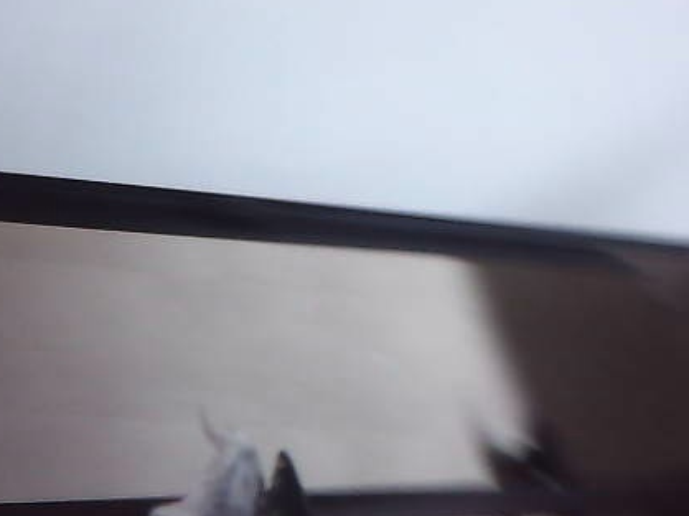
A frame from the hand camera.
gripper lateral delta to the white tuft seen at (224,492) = Left 0.3 cm.
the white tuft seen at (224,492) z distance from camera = 8.6 cm.
